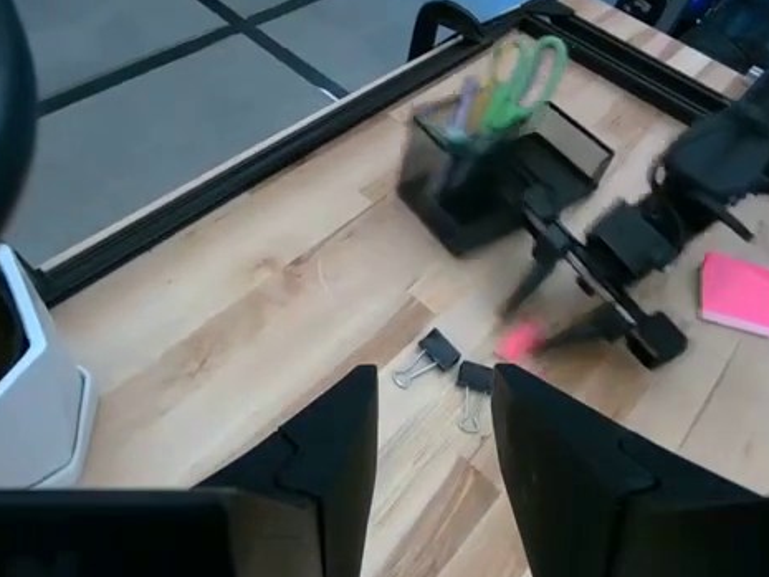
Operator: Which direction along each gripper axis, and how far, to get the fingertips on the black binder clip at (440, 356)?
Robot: right: 31 mm; down: 145 mm; forward: 312 mm
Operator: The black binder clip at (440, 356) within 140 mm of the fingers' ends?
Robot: no
